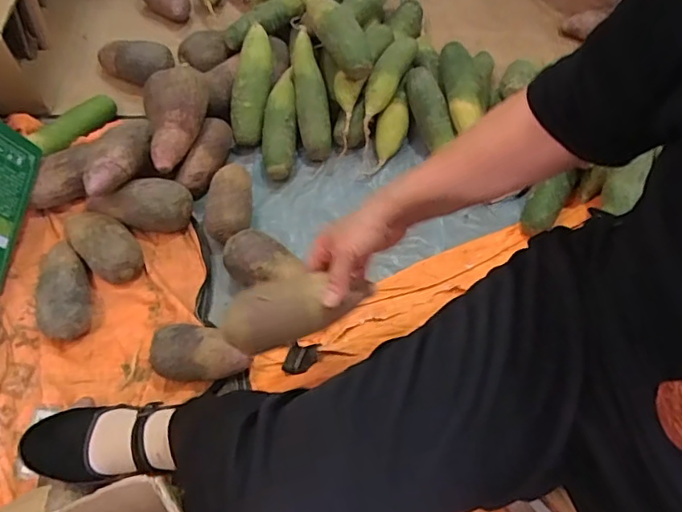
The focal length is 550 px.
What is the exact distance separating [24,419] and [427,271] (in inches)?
23.09

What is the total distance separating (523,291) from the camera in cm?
41.8

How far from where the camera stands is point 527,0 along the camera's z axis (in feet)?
3.840

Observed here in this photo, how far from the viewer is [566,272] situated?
1.386 ft

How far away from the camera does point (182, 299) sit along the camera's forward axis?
0.818m

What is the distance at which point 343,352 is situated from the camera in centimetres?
77.1

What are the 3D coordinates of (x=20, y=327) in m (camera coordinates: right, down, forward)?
(-0.460, 0.102, 0.794)

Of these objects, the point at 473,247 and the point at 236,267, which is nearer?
the point at 236,267

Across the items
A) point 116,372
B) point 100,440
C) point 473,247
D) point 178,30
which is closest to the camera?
point 100,440

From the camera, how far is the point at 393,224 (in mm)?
536

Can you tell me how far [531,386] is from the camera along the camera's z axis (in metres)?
0.363

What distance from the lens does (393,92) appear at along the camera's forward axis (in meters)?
0.930

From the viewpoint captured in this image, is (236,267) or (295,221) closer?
(236,267)

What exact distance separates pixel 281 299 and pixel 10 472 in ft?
1.449

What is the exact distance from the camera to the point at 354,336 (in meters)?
0.781

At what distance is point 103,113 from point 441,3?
2.287 ft

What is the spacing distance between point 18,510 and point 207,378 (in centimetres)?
36.6

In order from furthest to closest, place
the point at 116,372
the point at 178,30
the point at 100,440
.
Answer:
the point at 178,30, the point at 116,372, the point at 100,440

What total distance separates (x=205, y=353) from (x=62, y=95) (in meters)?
0.613

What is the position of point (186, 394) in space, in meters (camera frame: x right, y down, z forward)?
(-0.205, 0.182, 0.730)

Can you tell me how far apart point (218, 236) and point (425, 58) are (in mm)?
484

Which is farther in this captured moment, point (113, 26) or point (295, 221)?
point (113, 26)

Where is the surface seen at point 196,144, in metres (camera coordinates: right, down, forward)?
(-0.229, -0.177, 0.878)
